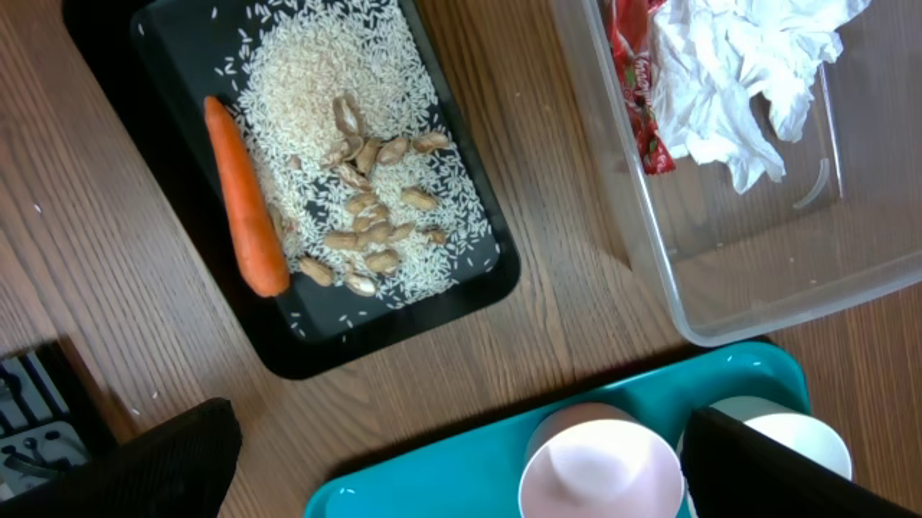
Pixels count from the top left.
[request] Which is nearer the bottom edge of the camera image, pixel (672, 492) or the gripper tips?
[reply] Pixel (672, 492)
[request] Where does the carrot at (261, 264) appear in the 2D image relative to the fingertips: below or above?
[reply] Above
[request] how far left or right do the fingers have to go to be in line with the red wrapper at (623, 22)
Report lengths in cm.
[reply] Right 9.4 centimeters
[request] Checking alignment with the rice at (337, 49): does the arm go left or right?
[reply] Left
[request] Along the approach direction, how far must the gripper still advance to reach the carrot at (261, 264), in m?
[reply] 0.206 meters
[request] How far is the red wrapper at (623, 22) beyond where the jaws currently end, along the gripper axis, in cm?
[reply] 23.6 centimeters
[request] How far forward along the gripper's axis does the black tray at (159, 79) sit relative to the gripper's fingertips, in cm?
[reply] 24.8 centimeters
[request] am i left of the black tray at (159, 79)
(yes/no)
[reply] No
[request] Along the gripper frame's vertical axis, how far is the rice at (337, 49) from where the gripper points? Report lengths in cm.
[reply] Up 6.3 centimeters
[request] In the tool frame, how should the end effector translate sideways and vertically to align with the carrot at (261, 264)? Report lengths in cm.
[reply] Left 13.4 centimeters, down 6.6 centimeters
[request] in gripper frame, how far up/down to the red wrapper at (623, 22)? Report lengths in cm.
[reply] Up 7.8 centimeters
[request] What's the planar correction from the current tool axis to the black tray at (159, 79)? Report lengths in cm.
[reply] Left 19.6 centimeters, up 4.6 centimeters
